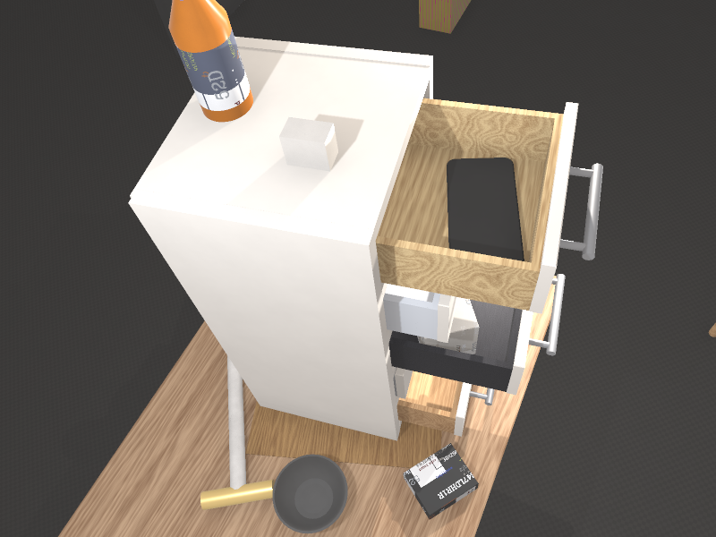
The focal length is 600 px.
<question>how far away is the surface at 249,462 from the phone at 483,208
[cm]</question>
<answer>57.9</answer>
<question>From the camera, how far is the hammer at 236,456 (cm)?</question>
<answer>93.4</answer>
<question>Find the depth of the phone at 483,208. [cm]</question>
<answer>63.4</answer>
